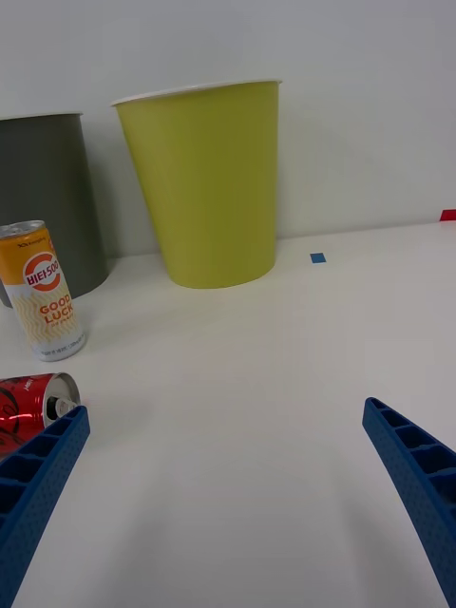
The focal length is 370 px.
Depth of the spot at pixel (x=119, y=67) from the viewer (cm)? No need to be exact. Its depth is about 52 cm.
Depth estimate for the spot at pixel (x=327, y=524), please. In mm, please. Roughly 201 mm from the viewpoint.
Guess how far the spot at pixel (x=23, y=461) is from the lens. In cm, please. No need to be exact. Somewhere near 12 cm.
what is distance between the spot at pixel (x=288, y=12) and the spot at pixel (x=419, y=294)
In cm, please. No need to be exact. I'd say 41 cm.
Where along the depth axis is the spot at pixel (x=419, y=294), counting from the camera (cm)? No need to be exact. Roughly 41 cm.
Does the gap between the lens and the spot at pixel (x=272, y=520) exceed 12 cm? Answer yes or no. Yes
